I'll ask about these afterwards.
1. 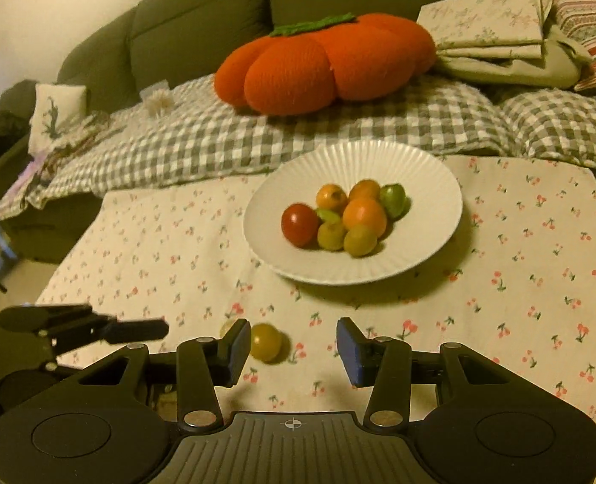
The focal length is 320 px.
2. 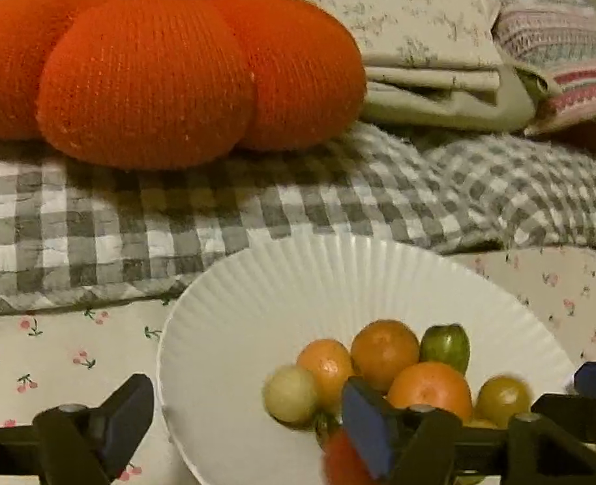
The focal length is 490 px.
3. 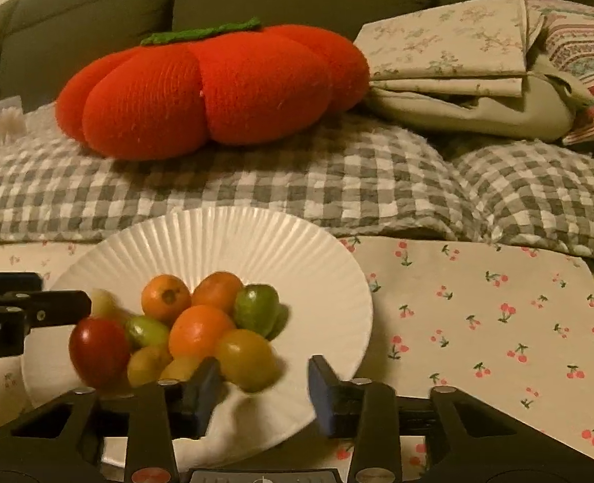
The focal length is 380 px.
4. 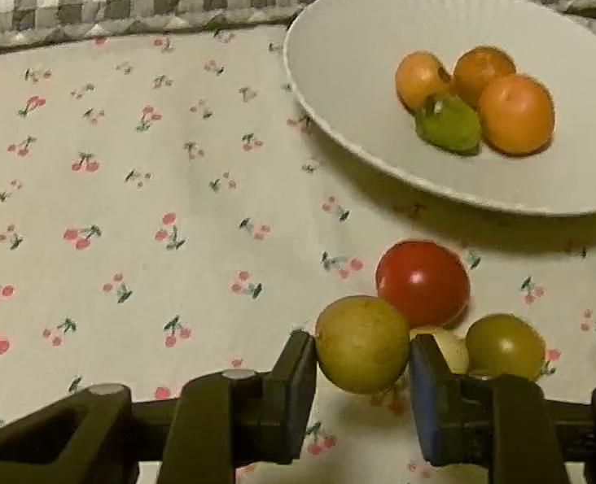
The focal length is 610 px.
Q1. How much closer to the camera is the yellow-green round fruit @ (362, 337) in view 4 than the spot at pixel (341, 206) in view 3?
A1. 17.1 cm

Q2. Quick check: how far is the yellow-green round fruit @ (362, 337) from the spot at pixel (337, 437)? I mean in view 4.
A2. 7.8 cm

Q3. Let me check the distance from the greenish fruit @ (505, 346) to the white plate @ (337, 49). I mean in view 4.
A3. 19.1 cm

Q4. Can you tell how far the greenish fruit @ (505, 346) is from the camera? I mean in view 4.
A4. 21.2 cm

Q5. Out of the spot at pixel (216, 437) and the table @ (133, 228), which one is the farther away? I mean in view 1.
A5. The table @ (133, 228)

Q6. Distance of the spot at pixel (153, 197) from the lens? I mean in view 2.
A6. 29.2 cm

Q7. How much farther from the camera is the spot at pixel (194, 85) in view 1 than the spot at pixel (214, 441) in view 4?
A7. 71.9 cm

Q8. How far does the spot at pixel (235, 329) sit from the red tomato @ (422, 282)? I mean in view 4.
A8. 7.4 cm

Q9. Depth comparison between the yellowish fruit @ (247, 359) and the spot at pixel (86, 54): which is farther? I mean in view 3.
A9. The spot at pixel (86, 54)

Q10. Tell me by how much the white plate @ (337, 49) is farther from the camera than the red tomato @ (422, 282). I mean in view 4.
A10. 9.8 cm

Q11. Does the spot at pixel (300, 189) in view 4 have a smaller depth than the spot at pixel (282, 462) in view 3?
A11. No

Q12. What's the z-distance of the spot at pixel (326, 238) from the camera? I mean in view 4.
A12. 26.6 cm

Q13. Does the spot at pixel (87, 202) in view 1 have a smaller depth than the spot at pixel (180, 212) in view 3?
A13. No

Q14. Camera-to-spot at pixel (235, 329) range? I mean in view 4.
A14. 23.2 cm

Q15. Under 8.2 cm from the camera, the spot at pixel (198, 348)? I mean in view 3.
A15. No

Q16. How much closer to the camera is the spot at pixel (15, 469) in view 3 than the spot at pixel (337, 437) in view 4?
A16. 16.3 cm

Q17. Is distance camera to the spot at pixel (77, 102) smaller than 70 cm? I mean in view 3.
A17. Yes

